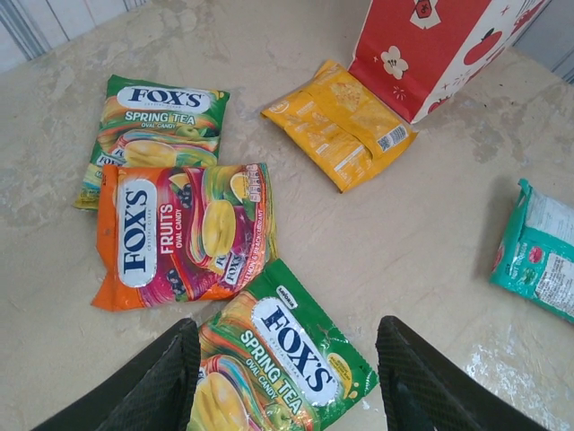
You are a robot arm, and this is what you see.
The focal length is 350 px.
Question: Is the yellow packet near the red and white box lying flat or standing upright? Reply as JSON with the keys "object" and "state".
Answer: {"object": "yellow packet", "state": "lying flat"}

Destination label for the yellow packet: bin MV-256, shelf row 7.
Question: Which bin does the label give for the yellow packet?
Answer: Bin MV-256

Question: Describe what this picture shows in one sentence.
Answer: Several colourful candy packets and other small packets lie on a beige surface near a red and white box, with two black gripper fingers at the bottom of the view.

Question: Distance from the table at pixel column 431, row 233 to the surface at column 445, row 85 in centimeters? Just the number.
Answer: 16.0

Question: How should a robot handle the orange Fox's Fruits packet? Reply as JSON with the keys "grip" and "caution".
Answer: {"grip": "close the fingers gently around the body of the packet", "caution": "avoid squeezing hard or snagging the wrapper, as it could tear"}

